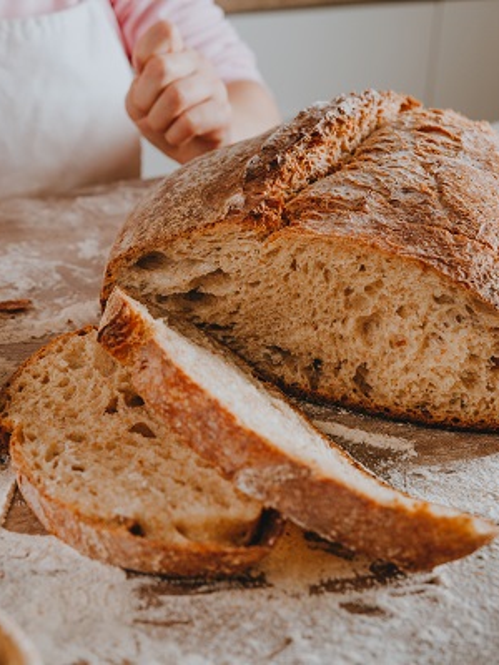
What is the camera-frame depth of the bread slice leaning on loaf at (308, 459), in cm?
44.6
